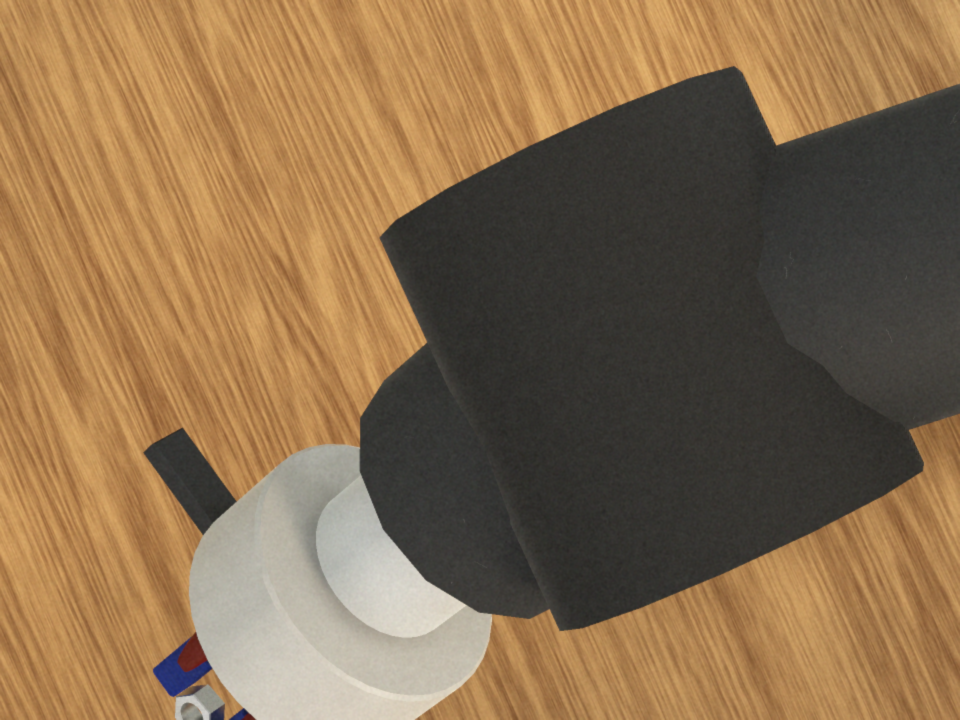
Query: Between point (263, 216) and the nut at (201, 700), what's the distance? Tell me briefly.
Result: ~389 millimetres
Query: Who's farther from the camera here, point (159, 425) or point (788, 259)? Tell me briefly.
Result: Point (159, 425) lies farther out.
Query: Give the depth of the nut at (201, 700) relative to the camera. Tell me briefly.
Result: About 699 millimetres.
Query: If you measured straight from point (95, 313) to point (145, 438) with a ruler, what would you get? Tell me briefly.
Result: My estimate is 58 millimetres.
